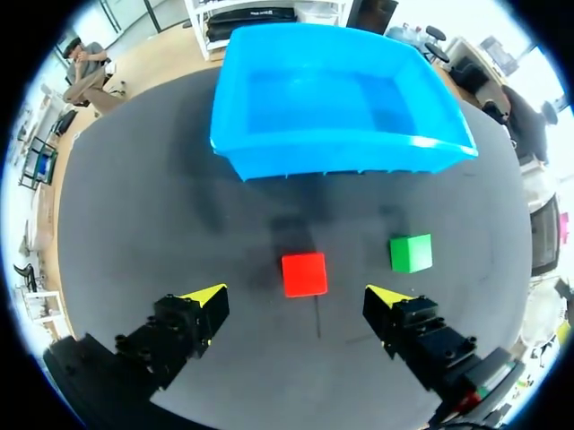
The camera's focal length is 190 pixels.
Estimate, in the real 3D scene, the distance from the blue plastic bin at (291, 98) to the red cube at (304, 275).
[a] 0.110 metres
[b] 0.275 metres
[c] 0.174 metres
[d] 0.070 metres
[c] 0.174 metres
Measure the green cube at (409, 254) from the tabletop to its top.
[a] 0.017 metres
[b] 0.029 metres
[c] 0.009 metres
[b] 0.029 metres
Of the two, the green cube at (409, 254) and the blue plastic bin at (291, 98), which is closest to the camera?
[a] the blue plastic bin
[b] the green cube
[b] the green cube
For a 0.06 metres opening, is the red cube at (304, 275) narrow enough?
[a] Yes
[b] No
[a] Yes
